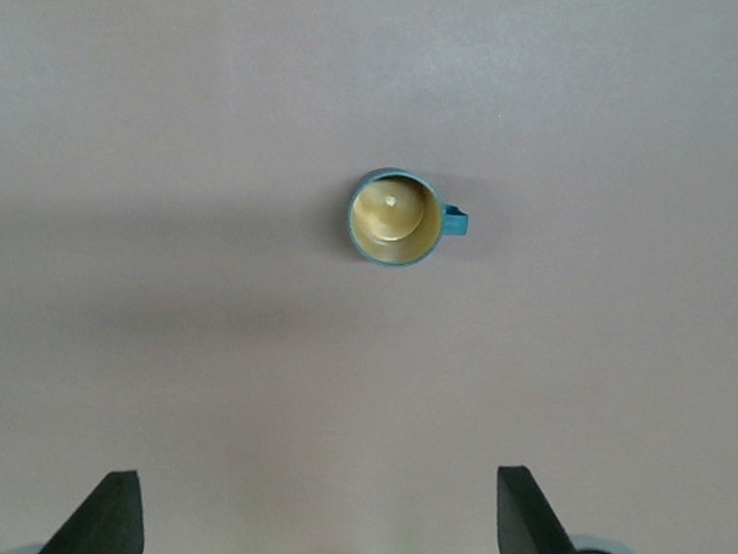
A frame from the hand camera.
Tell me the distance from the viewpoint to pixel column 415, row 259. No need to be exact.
53 centimetres

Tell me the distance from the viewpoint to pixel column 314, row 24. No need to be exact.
56 centimetres

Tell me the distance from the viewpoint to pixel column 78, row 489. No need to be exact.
68 centimetres

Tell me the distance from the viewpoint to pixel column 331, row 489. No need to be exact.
68 centimetres

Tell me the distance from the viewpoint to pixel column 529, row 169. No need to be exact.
60 centimetres

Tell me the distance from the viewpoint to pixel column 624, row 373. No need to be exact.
65 centimetres

